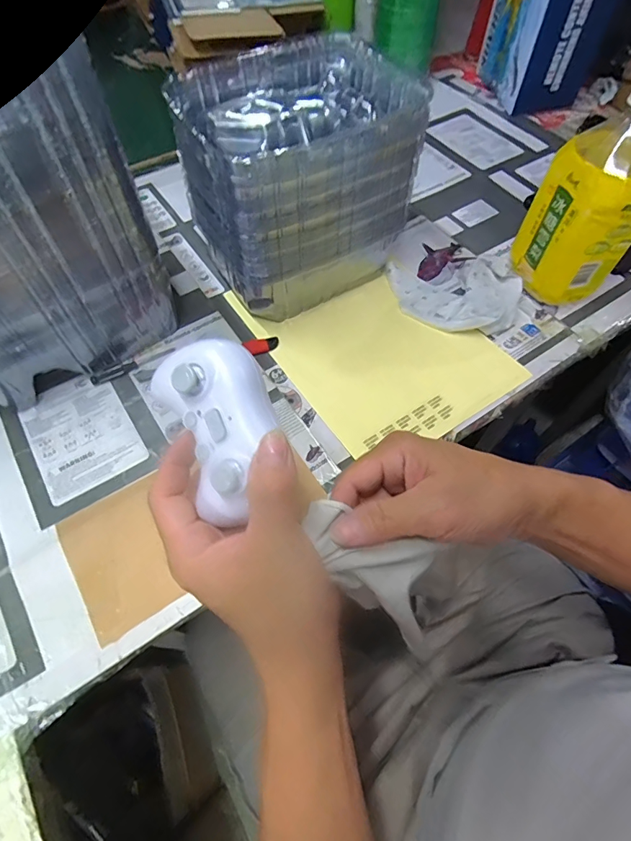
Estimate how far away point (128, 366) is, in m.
0.451
